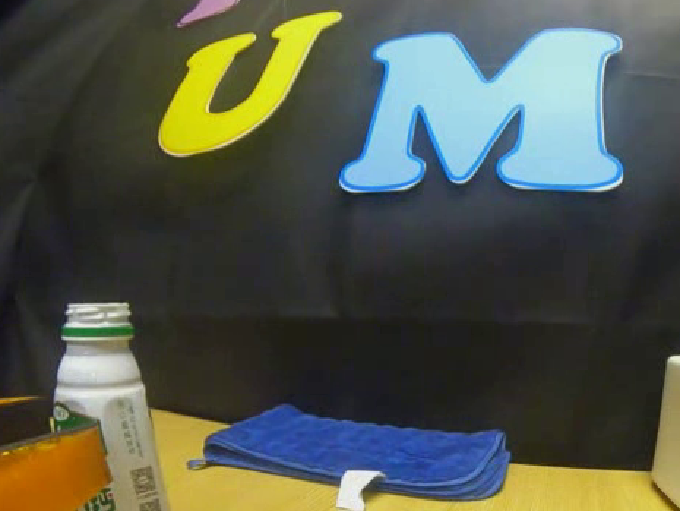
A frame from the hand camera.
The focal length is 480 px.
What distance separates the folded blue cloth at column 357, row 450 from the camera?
48.1 centimeters or so.
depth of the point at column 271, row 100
Maybe 67.2 centimeters.
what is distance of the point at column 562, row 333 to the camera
About 47.7 centimeters from the camera.
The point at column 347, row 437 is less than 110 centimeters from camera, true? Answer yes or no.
Yes.
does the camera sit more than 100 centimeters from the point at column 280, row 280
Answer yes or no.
No.
